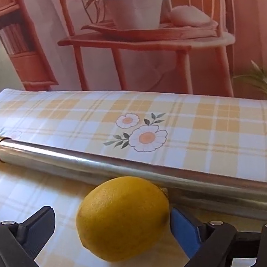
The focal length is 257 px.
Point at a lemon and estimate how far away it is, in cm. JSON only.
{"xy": [124, 219], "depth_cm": 14.8}
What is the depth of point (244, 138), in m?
0.223
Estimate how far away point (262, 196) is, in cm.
14.8
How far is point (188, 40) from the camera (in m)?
0.509
